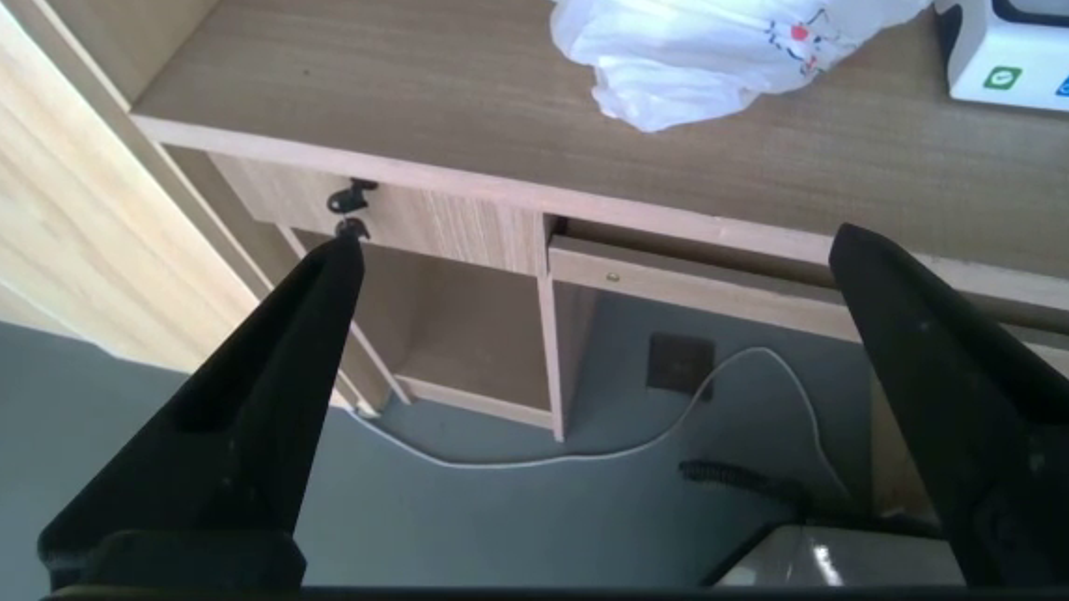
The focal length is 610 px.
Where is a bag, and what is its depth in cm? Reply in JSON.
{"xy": [724, 23], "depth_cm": 37.1}
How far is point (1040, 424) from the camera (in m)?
0.080
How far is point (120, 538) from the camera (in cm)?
6.5
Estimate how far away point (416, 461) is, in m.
1.042
